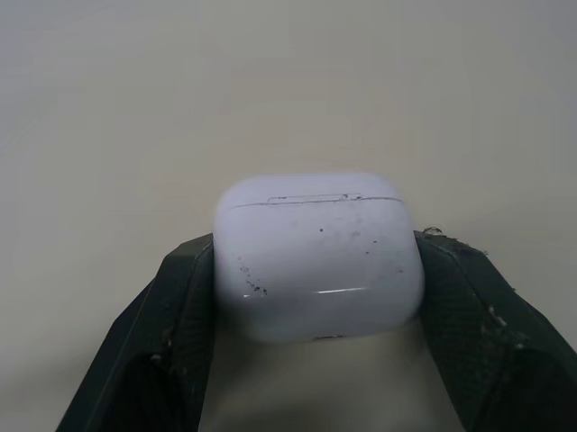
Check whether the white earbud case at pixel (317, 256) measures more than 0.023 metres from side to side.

yes

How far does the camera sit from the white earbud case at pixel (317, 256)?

78 millimetres

